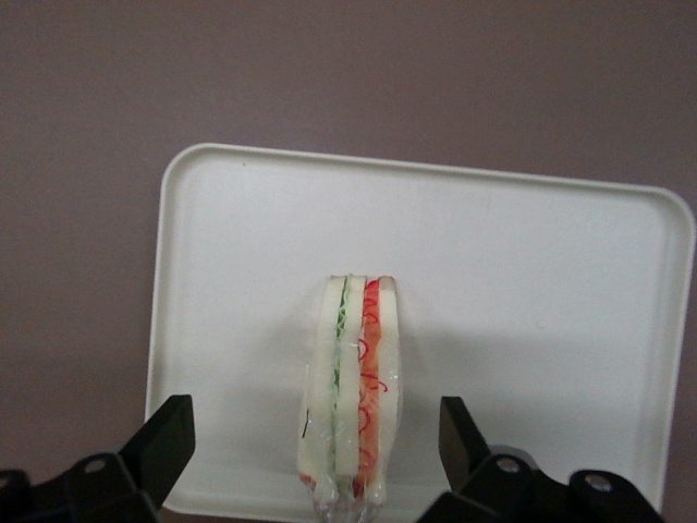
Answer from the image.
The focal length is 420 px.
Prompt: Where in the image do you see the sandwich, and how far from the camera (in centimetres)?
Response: (x=355, y=380), 24.9 cm

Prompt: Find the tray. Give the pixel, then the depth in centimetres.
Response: (x=546, y=274), 31.0 cm

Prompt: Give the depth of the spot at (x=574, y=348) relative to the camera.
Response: 31.2 cm.

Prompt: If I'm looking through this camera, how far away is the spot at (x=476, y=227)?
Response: 30.8 cm.

